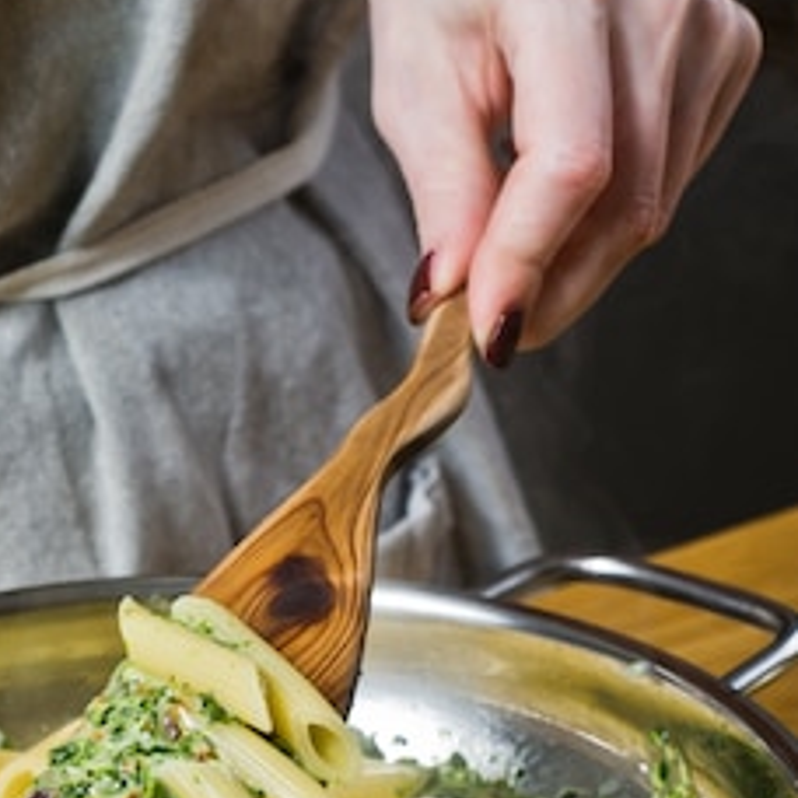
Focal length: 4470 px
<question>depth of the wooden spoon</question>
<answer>Roughly 4.0 ft</answer>
